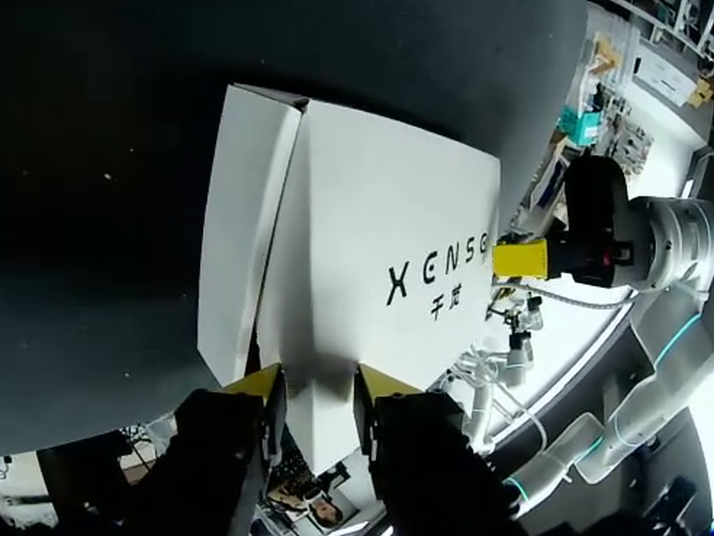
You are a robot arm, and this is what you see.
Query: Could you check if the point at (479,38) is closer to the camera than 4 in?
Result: No
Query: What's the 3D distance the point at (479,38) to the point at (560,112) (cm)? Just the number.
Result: 53.2
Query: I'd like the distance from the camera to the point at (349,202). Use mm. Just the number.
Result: 88
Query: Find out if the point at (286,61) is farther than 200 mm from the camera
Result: No
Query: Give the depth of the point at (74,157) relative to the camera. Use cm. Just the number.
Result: 5.9
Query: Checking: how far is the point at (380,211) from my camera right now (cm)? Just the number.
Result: 10.0
